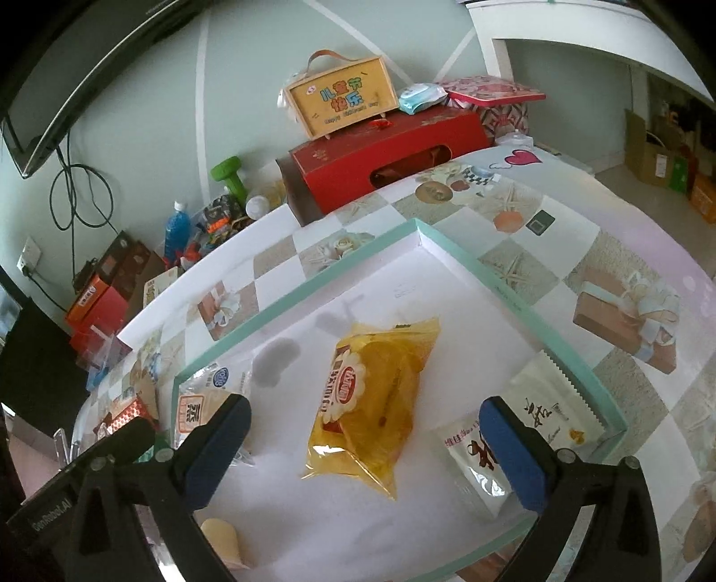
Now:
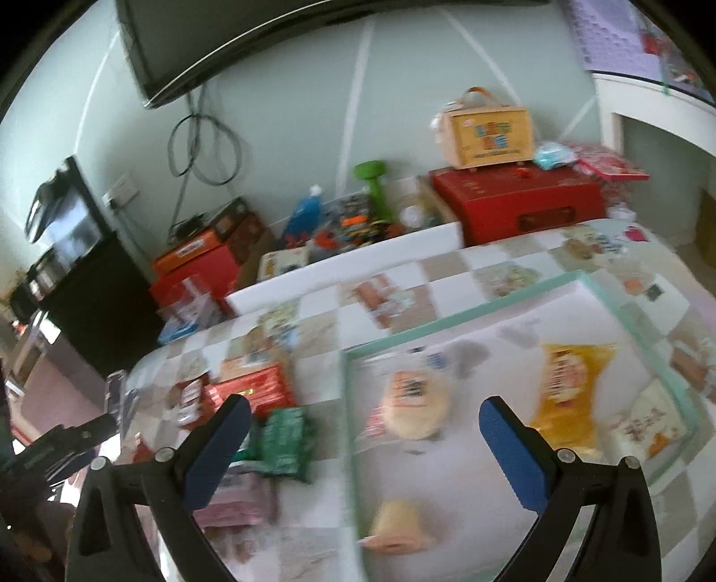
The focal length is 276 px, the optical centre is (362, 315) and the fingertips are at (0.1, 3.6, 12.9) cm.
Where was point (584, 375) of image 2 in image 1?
[362, 381]
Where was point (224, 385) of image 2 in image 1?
[114, 423]
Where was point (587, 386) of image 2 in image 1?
[376, 394]
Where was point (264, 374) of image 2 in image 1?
[130, 409]
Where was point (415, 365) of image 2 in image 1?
[204, 384]
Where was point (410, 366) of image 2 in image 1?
[201, 387]
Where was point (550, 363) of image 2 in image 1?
[332, 364]
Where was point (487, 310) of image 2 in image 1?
[294, 300]
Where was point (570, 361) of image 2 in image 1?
[346, 362]
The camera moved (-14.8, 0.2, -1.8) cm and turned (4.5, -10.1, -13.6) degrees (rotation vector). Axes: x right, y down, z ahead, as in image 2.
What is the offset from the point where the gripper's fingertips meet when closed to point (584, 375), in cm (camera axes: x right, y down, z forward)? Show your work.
In image 1: (362, 381)
Lens distortion: too large to triangulate
Estimated depth ≈ 15.1 cm
Right of the camera ≈ 16.4 cm
Down from the camera ≈ 4.4 cm
Offset = (right, down, depth) - fingertips = (16.4, 4.4, 15.1) - (0.1, 3.6, 12.9) = (16.3, 0.8, 2.2) cm
Is that point where the fingertips would close? no
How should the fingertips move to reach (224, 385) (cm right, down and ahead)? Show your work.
In image 1: (114, 423)
Lens distortion: too large to triangulate
Estimated depth ≈ 29.3 cm
Right of the camera ≈ -16.5 cm
Down from the camera ≈ 8.3 cm
Offset = (right, down, depth) - fingertips = (-16.5, 8.3, 29.3) - (0.1, 3.6, 12.9) = (-16.6, 4.7, 16.4) cm
Is that point where the fingertips would close? no
